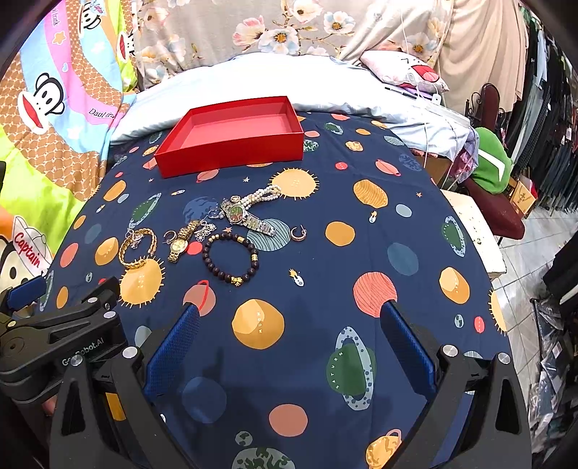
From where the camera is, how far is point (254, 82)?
2.062 ft

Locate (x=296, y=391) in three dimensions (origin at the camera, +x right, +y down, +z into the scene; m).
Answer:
(0.005, 0.119, 0.151)

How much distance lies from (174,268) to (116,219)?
0.166m

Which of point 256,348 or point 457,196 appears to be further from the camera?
point 457,196

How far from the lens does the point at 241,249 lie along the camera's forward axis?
9.41 inches

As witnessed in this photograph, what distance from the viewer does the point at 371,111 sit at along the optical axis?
1.603 feet

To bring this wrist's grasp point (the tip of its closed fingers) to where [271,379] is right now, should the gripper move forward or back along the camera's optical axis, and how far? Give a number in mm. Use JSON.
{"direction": "forward", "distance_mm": 28}

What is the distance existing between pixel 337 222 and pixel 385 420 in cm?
21.8

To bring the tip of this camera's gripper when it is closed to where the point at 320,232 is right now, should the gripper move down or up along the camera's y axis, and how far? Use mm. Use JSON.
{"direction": "up", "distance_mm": 48}

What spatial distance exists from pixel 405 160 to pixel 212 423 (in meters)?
0.474

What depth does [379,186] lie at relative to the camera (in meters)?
0.305

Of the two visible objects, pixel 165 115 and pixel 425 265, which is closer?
pixel 425 265

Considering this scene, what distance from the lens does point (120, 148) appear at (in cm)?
47.0

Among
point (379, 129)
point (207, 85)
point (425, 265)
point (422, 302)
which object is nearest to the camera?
point (422, 302)

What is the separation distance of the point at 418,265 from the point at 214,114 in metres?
0.525

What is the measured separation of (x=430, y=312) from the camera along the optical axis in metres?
0.188

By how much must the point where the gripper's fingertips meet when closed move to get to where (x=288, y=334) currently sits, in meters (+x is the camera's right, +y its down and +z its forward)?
(-0.003, 0.042, 0.053)

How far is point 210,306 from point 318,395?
126 millimetres

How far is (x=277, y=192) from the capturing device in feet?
0.936

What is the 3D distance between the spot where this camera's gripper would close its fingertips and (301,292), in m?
0.079

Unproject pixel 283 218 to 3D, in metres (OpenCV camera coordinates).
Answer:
(-0.009, -0.029, 0.266)

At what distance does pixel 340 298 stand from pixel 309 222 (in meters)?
0.100

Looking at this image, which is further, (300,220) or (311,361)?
(300,220)

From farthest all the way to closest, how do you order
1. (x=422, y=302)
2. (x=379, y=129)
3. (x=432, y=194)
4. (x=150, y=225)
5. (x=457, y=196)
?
(x=457, y=196), (x=379, y=129), (x=432, y=194), (x=150, y=225), (x=422, y=302)

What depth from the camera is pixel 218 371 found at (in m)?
0.160

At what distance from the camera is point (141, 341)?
0.168 meters

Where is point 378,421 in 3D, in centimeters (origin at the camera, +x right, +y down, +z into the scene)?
(7.2, 14.7, 12.9)
